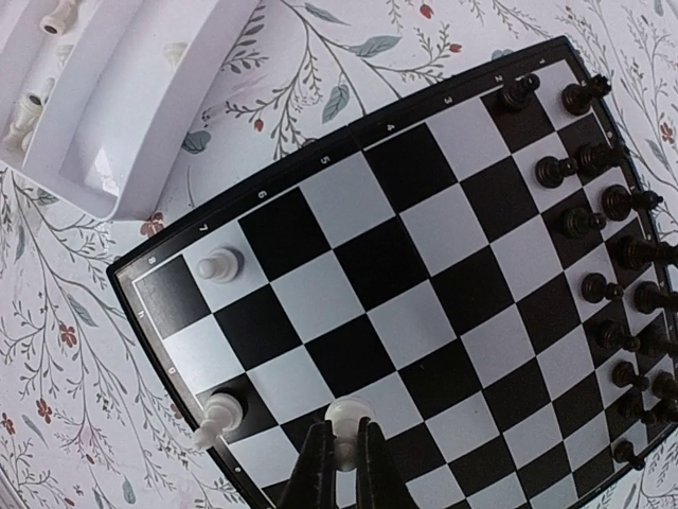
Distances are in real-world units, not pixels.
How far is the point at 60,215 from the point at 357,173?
179mm

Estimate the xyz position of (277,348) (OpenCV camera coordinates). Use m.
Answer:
(-0.029, 0.044, 0.159)

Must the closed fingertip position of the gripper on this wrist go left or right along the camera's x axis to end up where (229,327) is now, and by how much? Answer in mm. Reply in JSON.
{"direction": "left", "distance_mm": 52}

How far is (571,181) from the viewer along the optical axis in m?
0.155

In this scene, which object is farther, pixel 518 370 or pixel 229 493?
pixel 229 493

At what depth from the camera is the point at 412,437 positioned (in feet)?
0.526

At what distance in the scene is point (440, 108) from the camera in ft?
0.507

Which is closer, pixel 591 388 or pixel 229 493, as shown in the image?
pixel 591 388

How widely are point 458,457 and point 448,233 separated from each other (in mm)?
116

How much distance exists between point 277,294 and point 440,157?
9.5cm

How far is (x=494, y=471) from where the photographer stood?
0.161 meters

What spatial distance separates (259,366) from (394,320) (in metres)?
0.066

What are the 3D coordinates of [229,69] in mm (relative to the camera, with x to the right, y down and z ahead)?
(-59, -97, 170)

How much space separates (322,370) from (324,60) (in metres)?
0.153

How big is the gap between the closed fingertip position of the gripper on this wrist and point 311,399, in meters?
0.070

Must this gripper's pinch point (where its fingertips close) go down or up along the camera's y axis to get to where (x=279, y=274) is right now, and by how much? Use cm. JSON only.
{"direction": "up", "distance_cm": 4.3}

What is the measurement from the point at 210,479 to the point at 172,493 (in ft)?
0.116

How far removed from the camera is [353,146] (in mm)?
156

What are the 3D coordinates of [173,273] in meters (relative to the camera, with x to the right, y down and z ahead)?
(-0.079, 0.010, 0.158)

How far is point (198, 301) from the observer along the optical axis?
0.158 metres

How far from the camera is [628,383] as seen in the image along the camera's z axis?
0.494 ft

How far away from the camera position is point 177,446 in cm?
17.9

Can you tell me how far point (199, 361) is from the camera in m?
0.159

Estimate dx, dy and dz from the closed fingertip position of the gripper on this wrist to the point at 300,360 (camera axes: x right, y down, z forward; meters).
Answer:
(-0.020, -0.003, 0.066)
